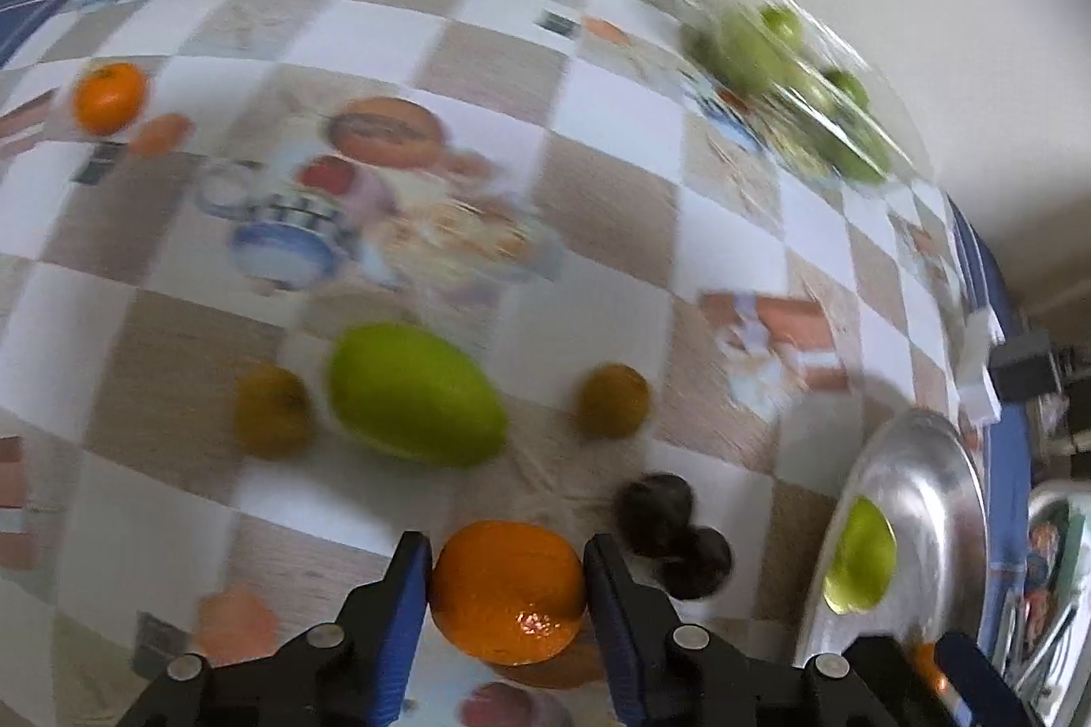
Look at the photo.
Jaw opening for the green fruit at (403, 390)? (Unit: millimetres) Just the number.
34

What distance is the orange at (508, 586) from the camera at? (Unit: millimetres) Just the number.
106

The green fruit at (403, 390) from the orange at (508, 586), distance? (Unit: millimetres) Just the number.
56

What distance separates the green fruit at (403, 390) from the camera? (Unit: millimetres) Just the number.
124

